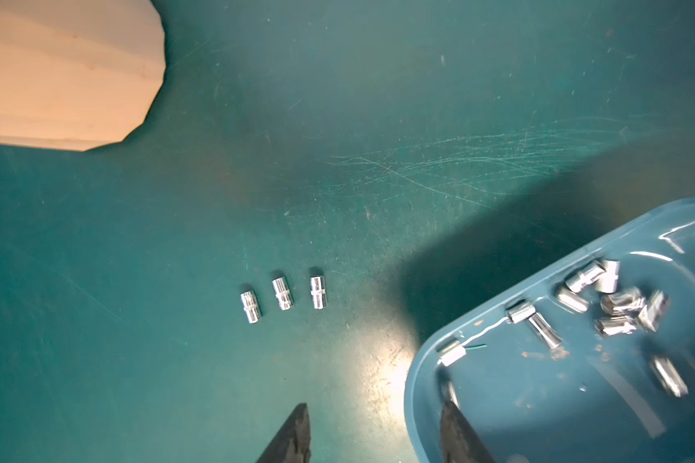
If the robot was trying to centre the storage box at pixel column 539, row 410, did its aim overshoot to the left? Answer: Yes
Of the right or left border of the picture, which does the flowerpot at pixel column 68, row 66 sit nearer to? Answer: Left
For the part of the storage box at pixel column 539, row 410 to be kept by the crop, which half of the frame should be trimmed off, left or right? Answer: Left
